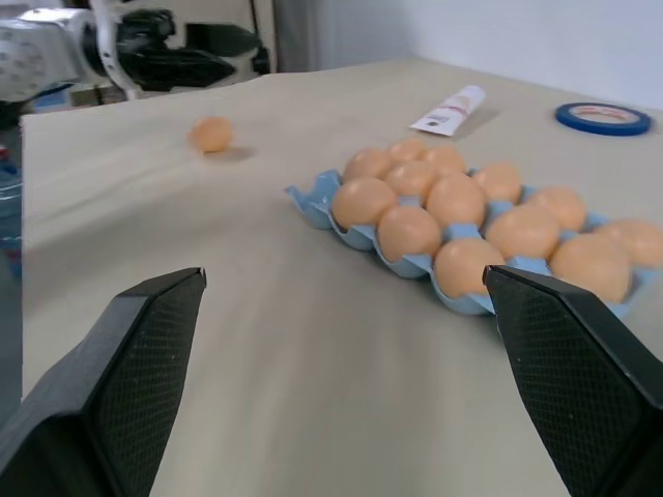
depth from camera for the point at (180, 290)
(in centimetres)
8.7 centimetres
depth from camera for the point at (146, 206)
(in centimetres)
40.5 centimetres
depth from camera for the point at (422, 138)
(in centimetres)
52.8 centimetres
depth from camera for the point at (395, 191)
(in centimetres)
34.0 centimetres
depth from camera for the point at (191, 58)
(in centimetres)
33.0 centimetres
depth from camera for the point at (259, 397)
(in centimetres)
22.1 centimetres
